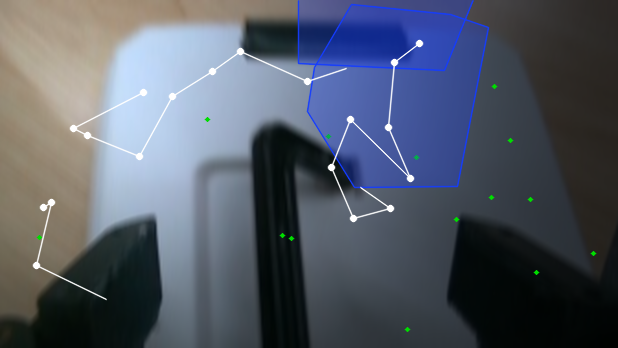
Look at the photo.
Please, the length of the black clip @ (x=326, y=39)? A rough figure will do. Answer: 79 millimeters or so.
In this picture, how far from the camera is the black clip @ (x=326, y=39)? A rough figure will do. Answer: Its depth is about 185 millimeters.
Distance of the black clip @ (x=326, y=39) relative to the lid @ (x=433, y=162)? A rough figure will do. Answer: I get 75 millimeters.
